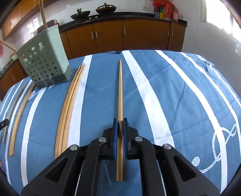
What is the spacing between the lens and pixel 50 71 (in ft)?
0.579

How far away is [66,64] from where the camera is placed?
20.1 centimetres

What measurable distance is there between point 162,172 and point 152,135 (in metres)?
0.065

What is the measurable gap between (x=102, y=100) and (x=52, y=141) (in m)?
0.115

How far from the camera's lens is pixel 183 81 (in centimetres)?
18.8

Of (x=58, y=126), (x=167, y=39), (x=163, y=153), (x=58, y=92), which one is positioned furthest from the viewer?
(x=167, y=39)

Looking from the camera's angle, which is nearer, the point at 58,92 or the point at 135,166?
the point at 135,166

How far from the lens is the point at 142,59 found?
25.7 centimetres

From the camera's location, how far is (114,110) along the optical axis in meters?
0.146

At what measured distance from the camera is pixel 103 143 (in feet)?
0.242

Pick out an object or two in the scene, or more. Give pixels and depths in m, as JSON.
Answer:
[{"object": "single chopstick", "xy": [120, 90], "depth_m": 0.169}]

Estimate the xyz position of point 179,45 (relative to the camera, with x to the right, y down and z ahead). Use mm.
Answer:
(1092, -972, 1267)

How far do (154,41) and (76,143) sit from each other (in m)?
1.570

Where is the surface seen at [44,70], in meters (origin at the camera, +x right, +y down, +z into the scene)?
(-0.192, -0.070, 0.167)

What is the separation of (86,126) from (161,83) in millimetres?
164

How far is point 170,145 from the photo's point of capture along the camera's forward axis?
6.4 centimetres

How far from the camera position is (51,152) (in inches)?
3.82
